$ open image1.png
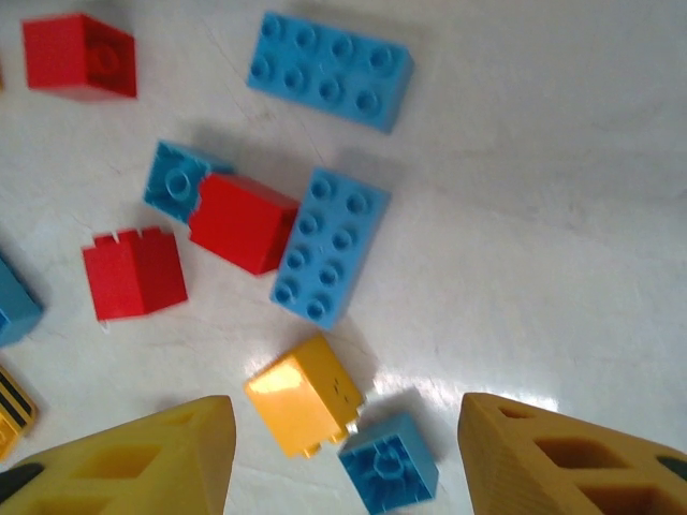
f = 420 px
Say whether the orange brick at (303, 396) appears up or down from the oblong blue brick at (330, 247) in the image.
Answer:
down
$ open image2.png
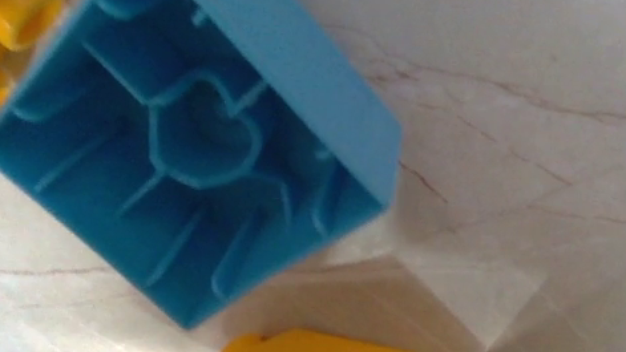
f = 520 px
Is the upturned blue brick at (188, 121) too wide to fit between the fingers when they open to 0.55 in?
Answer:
yes
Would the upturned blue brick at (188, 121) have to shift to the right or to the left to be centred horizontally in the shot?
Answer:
right
